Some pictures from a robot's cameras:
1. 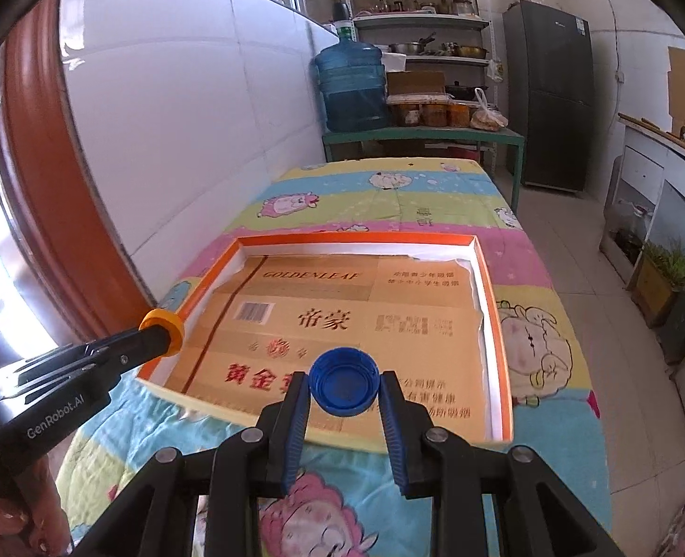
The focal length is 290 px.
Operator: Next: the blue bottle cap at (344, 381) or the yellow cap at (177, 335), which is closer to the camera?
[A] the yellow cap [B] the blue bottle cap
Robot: B
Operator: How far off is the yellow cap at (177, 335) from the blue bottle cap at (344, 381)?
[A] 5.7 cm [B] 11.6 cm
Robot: B
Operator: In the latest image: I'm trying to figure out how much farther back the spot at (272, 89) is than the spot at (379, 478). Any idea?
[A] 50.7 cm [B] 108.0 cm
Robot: A
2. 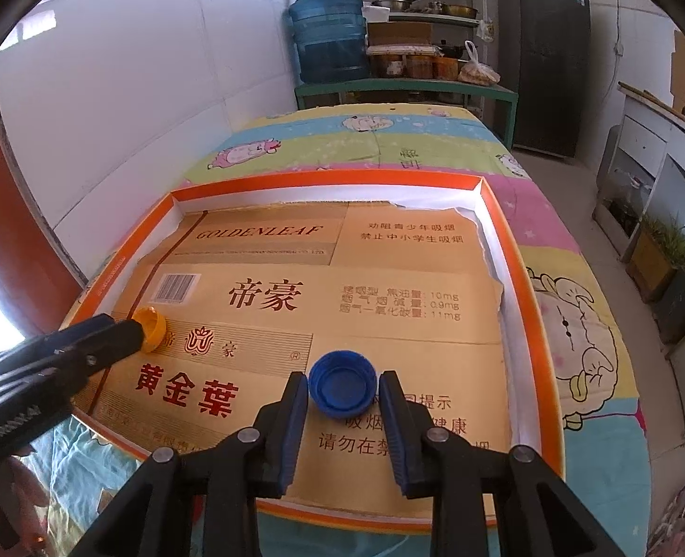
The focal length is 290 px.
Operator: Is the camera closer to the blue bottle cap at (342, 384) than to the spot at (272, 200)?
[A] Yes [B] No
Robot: A
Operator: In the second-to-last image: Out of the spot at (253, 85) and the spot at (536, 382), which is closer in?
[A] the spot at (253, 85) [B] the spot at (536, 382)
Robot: B
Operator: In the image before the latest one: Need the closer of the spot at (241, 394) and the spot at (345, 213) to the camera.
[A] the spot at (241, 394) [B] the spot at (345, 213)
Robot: A
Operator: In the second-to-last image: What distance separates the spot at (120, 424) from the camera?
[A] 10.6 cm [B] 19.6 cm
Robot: B
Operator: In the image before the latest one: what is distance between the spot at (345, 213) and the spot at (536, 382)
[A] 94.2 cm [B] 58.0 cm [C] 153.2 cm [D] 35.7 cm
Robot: D
